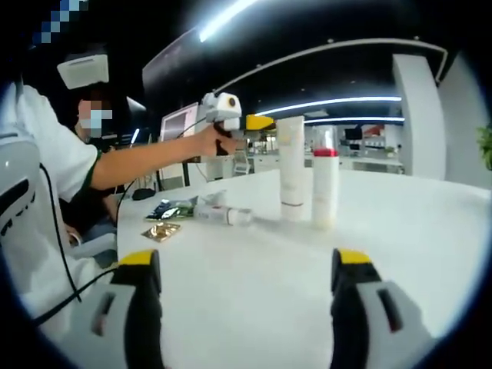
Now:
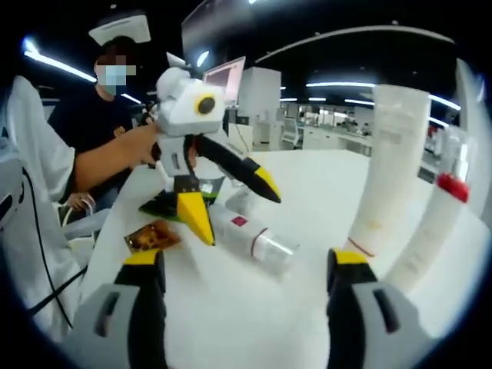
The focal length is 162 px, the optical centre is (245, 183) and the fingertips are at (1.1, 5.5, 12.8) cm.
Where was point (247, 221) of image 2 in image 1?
[221, 206]
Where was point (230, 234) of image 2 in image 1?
[213, 215]
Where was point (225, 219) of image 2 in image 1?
[207, 209]
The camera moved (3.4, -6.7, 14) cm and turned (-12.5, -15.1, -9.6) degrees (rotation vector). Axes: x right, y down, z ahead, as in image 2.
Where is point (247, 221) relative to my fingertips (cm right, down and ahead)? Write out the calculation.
In image 1: (221, 206)
Lens distortion: small
Corrected for the turn = (221, 206) rotated by (12.5, 15.1, 9.6) degrees = (263, 170)
Disparity in y = 170 - 221 = -51 px
Pixels from centre = 170 - 183 = -13 px
Depth = (focal length · move down - pixels from centre · move ahead) / disparity = (162 · (-6.7) - (-13) · 14) / (-51) = (-1085.4 - (-182)) / (-51) = -903.4 / (-51) = 17.7 cm
Right of the camera = (x - centre x) · depth / focal length = (247 - 245) · 17.7 / 162 = 0.2 cm
Down from the camera = (y - centre y) · depth / focal length = (221 - 183) · 17.7 / 162 = 4.2 cm
Offset = (right, down, depth) - fingertips = (0.2, 4.2, 17.7) - (1.1, 5.5, 12.8) = (-0.9, -1.3, 4.9) cm
Would closing now pinch that exact spot? no
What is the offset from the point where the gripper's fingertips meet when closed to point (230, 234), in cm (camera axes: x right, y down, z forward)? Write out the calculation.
In image 1: (213, 215)
Lens distortion: small
Corrected for the turn = (213, 215) rotated by (12.5, 15.1, 9.6) degrees = (254, 177)
Disparity in y = 177 - 234 = -57 px
Pixels from centre = 177 - 183 = -6 px
Depth = (focal length · move down - pixels from centre · move ahead) / disparity = (162 · (-6.7) - (-6) · 14) / (-57) = (-1085.4 - (-84)) / (-57) = -1001.4 / (-57) = 17.6 cm
Right of the camera ≈ -1.7 cm
Down from the camera ≈ 5.9 cm
Offset = (right, down, depth) - fingertips = (-1.7, 5.9, 17.6) - (1.1, 5.5, 12.8) = (-2.8, 0.4, 4.8) cm
Would closing now pinch that exact spot? no
